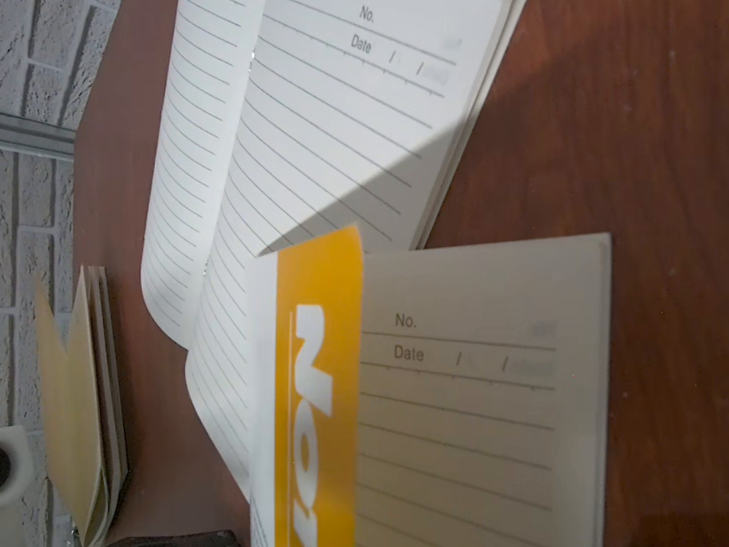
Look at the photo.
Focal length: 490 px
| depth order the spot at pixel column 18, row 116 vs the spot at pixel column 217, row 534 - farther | the spot at pixel column 18, row 116 |
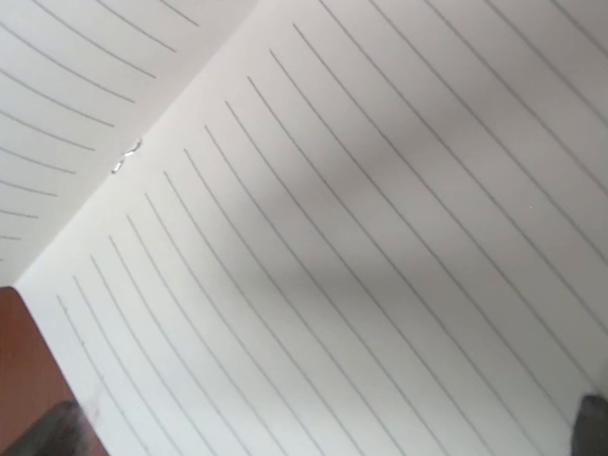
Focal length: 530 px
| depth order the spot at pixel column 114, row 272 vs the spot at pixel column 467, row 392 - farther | the spot at pixel column 114, row 272 |
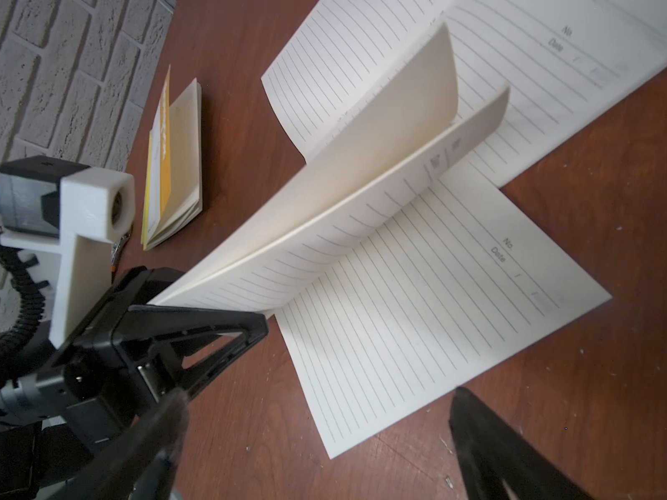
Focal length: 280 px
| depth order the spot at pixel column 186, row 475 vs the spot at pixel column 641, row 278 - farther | the spot at pixel column 186, row 475 |
